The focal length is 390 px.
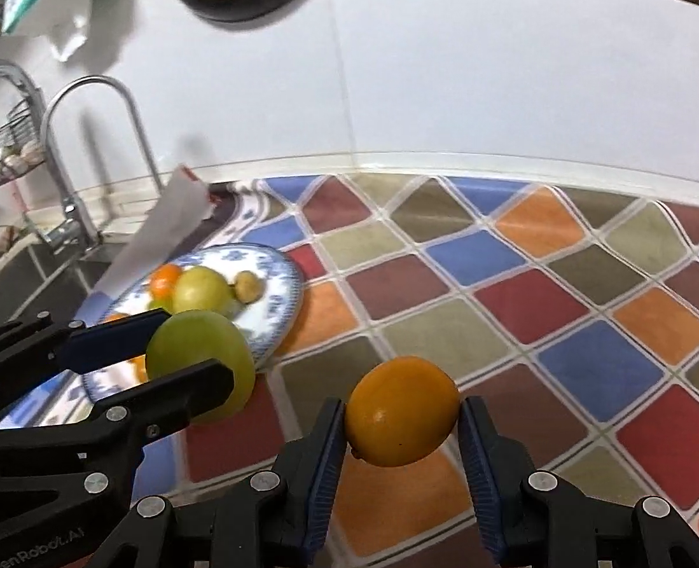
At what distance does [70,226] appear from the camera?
545 mm

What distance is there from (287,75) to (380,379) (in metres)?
0.388

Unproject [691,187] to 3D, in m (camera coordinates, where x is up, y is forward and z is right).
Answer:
(0.105, 0.277, 0.340)

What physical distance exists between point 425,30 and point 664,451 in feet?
1.270

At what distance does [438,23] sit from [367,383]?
33.8cm

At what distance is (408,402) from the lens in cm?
10.6

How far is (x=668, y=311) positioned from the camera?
23.1cm

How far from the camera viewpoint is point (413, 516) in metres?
0.169

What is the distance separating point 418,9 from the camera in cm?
29.9

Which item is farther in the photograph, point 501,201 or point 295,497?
point 501,201

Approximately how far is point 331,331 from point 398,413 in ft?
0.607

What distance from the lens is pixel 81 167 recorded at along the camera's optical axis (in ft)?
2.072

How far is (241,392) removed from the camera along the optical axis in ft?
0.507

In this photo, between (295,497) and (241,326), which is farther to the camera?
(241,326)

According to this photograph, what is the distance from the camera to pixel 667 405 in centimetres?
17.4

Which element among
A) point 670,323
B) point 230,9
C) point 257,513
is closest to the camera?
point 257,513

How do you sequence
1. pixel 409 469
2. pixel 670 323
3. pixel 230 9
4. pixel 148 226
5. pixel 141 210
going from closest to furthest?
pixel 409 469 → pixel 670 323 → pixel 230 9 → pixel 148 226 → pixel 141 210

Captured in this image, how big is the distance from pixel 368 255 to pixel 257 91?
0.800ft

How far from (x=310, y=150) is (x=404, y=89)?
5.35 inches

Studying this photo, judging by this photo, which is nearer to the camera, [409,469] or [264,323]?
[409,469]

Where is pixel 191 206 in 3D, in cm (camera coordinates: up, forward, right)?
(10.0, 47.0, -20.5)

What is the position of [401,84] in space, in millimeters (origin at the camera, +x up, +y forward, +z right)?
(200, 354, 46)

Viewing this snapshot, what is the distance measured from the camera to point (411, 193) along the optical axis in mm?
388
